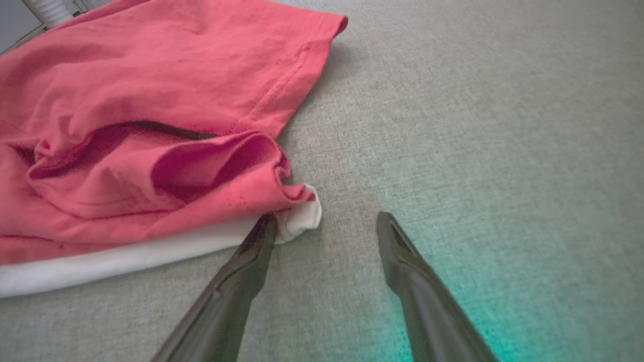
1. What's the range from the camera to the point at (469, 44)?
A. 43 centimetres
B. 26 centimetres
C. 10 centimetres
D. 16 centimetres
D
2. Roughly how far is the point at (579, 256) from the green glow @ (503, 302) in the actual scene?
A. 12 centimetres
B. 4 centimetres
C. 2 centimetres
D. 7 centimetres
B
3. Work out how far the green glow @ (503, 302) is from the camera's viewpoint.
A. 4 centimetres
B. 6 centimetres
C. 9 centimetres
C
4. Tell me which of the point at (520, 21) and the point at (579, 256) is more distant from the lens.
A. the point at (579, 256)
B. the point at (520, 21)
B
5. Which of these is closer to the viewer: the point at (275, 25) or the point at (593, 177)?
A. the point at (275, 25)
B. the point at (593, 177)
B
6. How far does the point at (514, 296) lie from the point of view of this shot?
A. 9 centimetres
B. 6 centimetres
A
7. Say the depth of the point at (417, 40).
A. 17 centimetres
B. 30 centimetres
A
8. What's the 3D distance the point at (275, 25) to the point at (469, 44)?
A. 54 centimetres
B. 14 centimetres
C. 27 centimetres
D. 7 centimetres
B
